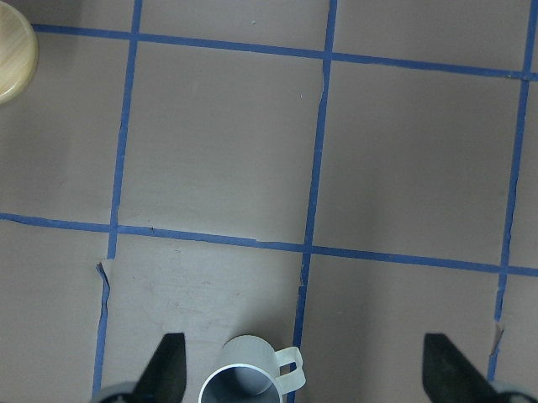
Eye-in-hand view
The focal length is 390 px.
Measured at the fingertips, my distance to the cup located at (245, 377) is 35.9 centimeters.
